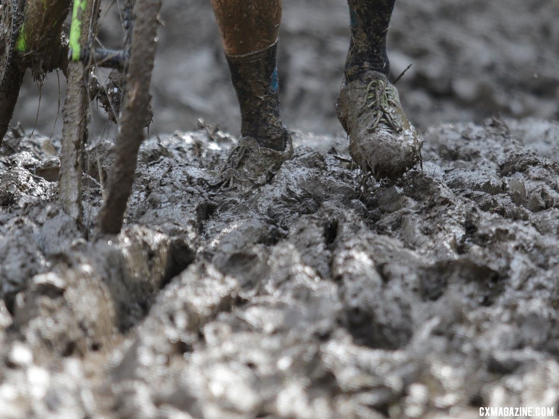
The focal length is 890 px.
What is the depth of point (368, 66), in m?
1.502
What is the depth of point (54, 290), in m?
1.032
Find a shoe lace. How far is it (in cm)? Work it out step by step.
Pixel: (382, 105)
Endpoints: (375, 80), (389, 128)
Size in the image = sqrt((389 - 375)^2 + (128 - 80)^2) = 50 px
Real size ≈ 8.2 cm
Distance from the camera = focal length * real size / size in the image = 890 * 8.2 / 50 = 146.0 cm
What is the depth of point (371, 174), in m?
1.378
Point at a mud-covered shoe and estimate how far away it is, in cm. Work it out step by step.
Pixel: (377, 127)
Endpoints: (356, 80), (399, 176)
Size in the image = sqrt((399 - 356)^2 + (176 - 80)^2) = 105 px
Real size ≈ 16.5 cm
Distance from the camera = focal length * real size / size in the image = 890 * 16.5 / 105 = 139.9 cm
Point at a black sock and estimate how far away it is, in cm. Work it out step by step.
Pixel: (258, 97)
Endpoints: (250, 53), (269, 146)
Size in the image = sqrt((269 - 250)^2 + (146 - 53)^2) = 95 px
Real size ≈ 16.3 cm
Distance from the camera = focal length * real size / size in the image = 890 * 16.3 / 95 = 152.7 cm
